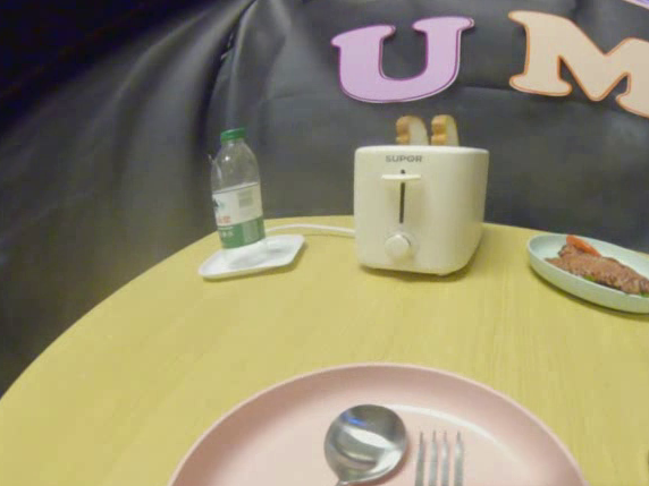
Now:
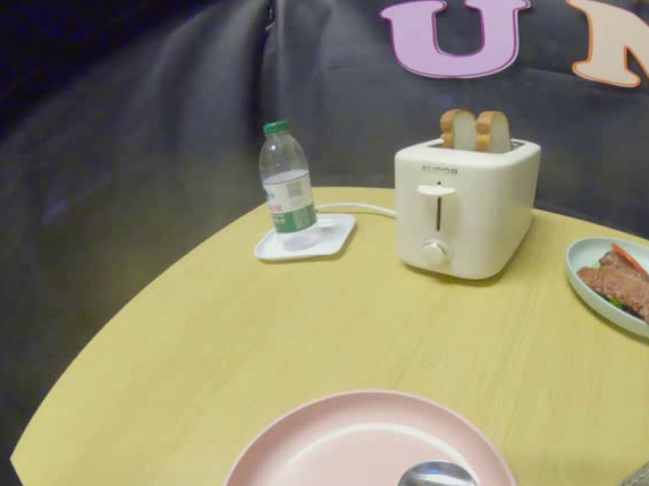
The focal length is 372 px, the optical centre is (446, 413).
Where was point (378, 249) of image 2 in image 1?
[332, 260]
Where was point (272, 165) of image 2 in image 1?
[224, 178]
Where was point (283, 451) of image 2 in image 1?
[245, 446]
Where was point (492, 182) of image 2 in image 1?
[456, 169]
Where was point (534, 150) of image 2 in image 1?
[483, 152]
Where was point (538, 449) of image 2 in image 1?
[558, 416]
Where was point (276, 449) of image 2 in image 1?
[236, 443]
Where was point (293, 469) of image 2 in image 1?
[259, 470]
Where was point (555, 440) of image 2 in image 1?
[572, 406]
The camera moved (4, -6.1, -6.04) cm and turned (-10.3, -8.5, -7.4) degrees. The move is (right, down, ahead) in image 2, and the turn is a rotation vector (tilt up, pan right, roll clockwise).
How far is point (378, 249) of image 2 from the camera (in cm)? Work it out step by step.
In image 1: (332, 260)
Lens distortion: too large to triangulate
Depth ≈ 45.5 cm
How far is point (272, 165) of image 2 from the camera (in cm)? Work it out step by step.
In image 1: (224, 178)
Lens distortion: too large to triangulate
Depth ≈ 32.3 cm
